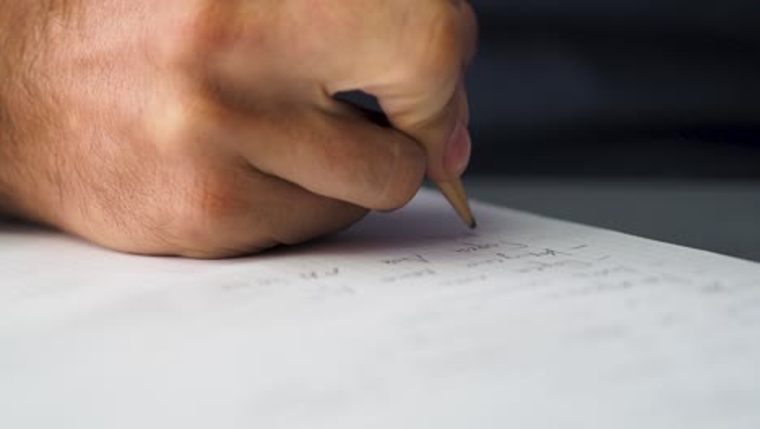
(1) Is the pencil in excess of 20 cm from the lens? (yes/no)
Solution: Yes
(2) What's the depth of the surface at <281, 31> in this frame, in cm?
Solution: 34.5
(3) How far is the surface at <159, 82> from where the picture was taken, in cm?
Solution: 35.7
(4) Estimate the distance from the camera to the surface at <166, 67>. Measure in cm.
Solution: 35.6
(5) If I drew a straight line from the pencil at <458, 200> to the surface at <82, 17>, how long would it be, in cm?
Solution: 10.8
(6) If I'm looking through this camera, how far away is the surface at <82, 17>, in cm?
Solution: 38.2
